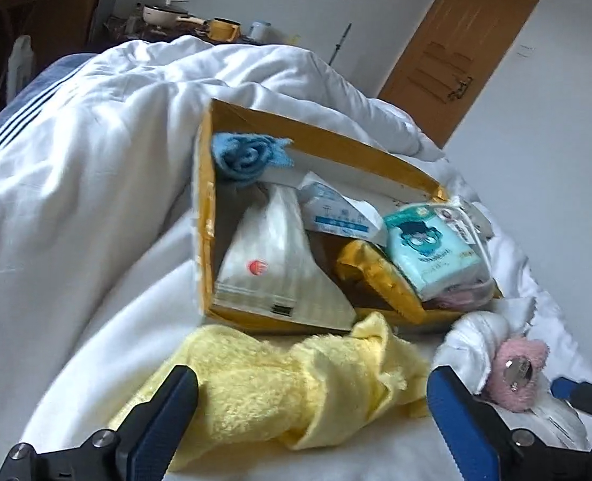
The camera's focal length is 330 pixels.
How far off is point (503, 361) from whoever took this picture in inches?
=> 7.3
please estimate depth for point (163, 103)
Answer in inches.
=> 10.7
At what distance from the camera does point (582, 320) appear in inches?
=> 41.1
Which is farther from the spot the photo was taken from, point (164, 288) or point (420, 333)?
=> point (420, 333)
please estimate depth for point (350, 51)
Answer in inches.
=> 93.5
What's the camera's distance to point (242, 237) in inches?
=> 7.0
